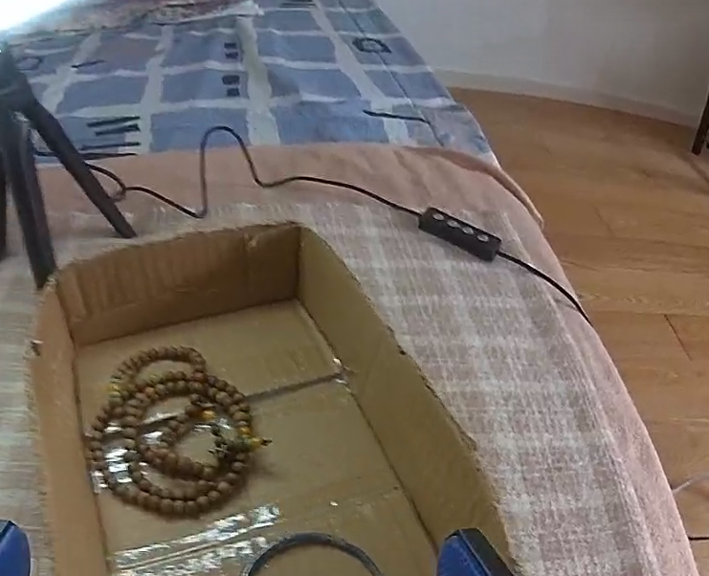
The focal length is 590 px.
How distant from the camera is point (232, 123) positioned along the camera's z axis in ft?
2.14

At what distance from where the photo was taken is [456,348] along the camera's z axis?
37.9 centimetres

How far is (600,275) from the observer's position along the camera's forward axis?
1046 millimetres

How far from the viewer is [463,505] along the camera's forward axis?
24.7cm

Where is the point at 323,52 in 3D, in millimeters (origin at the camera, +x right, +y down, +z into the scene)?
(-35, -381, 899)

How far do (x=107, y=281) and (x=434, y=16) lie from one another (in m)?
1.51

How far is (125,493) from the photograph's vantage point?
0.872ft

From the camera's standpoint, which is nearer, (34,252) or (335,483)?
(335,483)

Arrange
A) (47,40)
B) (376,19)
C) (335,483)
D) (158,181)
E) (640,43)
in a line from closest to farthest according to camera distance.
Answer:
1. (335,483)
2. (158,181)
3. (47,40)
4. (376,19)
5. (640,43)

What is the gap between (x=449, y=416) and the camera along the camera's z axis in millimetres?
259

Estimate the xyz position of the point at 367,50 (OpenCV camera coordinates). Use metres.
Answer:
(0.037, -0.395, 0.928)

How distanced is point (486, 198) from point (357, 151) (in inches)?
5.29

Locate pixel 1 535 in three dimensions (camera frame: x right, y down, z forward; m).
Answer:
(-0.063, 0.044, 0.085)

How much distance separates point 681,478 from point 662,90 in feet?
4.99

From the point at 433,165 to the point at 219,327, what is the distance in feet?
1.01

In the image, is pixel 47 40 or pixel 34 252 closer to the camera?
pixel 34 252

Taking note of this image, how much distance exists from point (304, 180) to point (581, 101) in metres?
1.56

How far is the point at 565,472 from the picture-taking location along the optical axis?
31.5cm

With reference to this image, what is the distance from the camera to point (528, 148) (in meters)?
1.42

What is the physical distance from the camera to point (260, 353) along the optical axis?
1.159 feet

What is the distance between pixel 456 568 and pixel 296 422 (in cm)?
22.5

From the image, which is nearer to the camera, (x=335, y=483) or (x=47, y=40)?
(x=335, y=483)

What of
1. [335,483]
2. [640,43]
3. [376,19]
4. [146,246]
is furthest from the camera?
[640,43]
